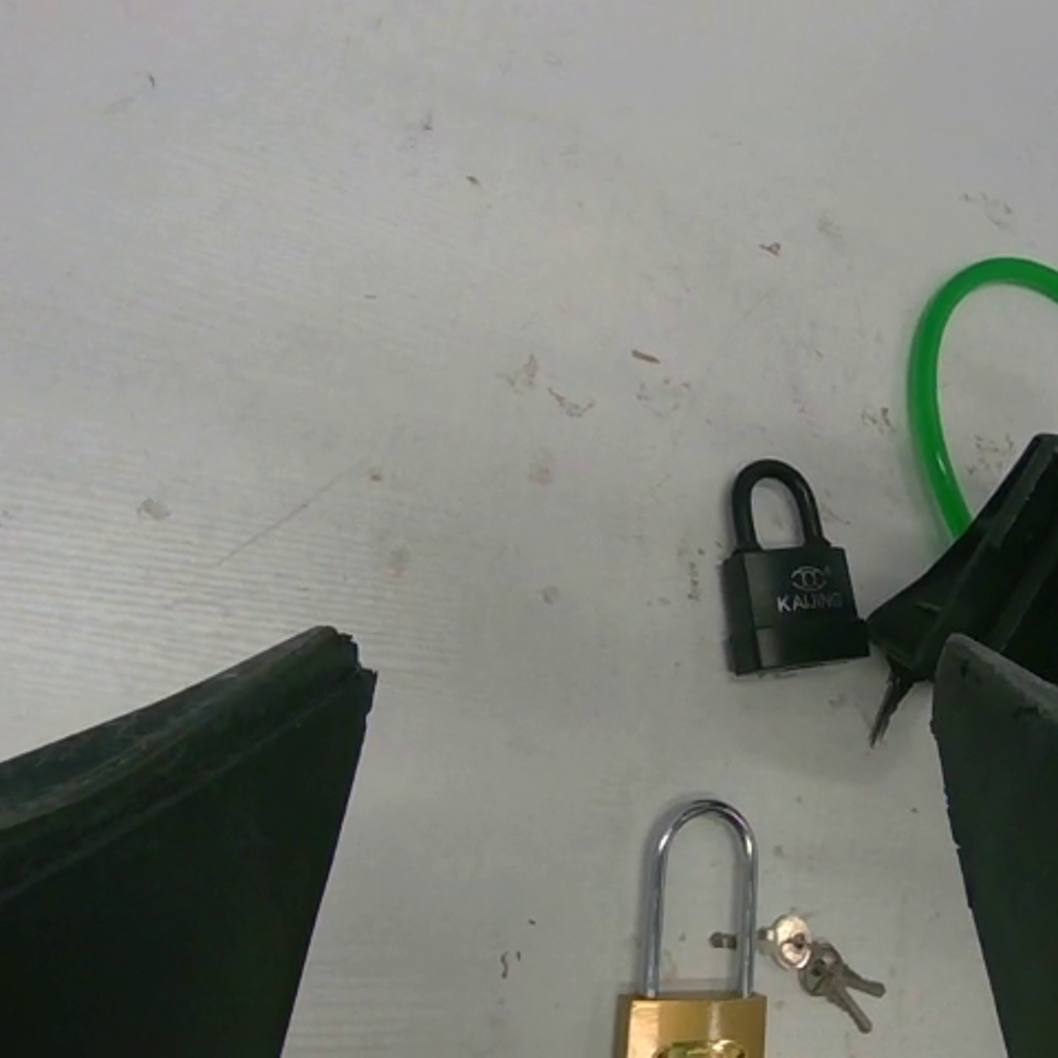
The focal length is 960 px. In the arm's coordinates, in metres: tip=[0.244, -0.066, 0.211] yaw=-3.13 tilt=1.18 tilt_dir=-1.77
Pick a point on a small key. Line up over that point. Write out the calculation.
Small key: pixel (825, 975)
Going straight down, the gripper lands at: (384, 716)
Gap right in the picture ≈ 0.180 m
Gap up in the picture ≈ -0.095 m
Picture right, in the arm's axes = (cos(yaw), sin(yaw)) = (cos(-3.13), sin(-3.13)) = (-1.000, -0.012)
Picture up, in the arm's axes = (-sin(yaw), cos(yaw)) = (0.012, -1.000)
Move = gap right × picture right + gap up × picture up = 0.180 × (-1.000, -0.012) + (-0.095) × (0.012, -1.000) = (-0.181, 0.093) m
Goal = tip + move = (0.244, -0.066) + (-0.181, 0.093) = (0.063, 0.027) m
Length of the move = √((-0.181)² + 0.093²) = 0.203 m
Already lined up (within 0.02 m)? 0.203 ≥ 0.02, so no
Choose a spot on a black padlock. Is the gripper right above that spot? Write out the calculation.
Black padlock: pixel (792, 616)
Going straight down, the gripper lands at: (384, 716)
Gap right in the picture ≈ 0.148 m
Gap up in the picture ≈ 0.044 m
Picture right, in the arm's axes = (cos(yaw), sin(yaw)) = (cos(-3.13), sin(-3.13)) = (-1.000, -0.012)
Picture up, in the arm's axes = (-sin(yaw), cos(yaw)) = (0.012, -1.000)
Move = gap right × picture right + gap up × picture up = 0.148 × (-1.000, -0.012) + 0.044 × (0.012, -1.000) = (-0.147, -0.046) m
Goal = tip + move = (0.244, -0.066) + (-0.147, -0.046) = (0.097, -0.112) m
Length of the move = √((-0.147)² + (-0.046)²) = 0.154 m
Lined up (within 0.02 m)? 0.154 ≥ 0.02, so no
